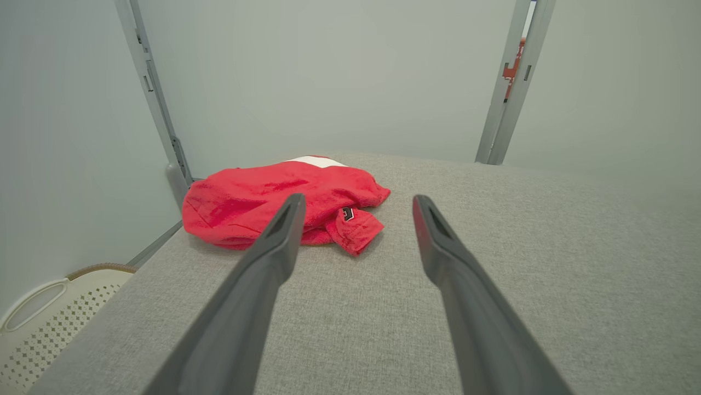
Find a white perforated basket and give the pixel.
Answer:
(49, 323)

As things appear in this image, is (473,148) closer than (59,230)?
No

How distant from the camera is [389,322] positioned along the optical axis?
0.210 m

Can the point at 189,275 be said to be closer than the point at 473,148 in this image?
Yes

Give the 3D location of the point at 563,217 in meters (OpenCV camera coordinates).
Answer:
(0.255, 0.032, 0.318)

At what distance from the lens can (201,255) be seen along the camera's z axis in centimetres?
27.5

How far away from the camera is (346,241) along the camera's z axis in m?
0.259

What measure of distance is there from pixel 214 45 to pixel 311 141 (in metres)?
0.371

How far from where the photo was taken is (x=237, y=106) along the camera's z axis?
31.69 inches

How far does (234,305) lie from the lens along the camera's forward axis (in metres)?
0.063

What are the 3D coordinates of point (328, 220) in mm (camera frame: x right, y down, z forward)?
(-24, 32, 280)

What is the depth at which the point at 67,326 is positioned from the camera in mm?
485

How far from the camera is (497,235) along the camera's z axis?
28.9 centimetres

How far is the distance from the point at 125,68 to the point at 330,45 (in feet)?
1.514

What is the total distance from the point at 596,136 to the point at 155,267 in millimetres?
947

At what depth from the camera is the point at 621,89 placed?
60.6 cm

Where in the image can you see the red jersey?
[263, 202]

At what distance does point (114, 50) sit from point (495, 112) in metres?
0.878

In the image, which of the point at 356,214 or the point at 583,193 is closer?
the point at 356,214
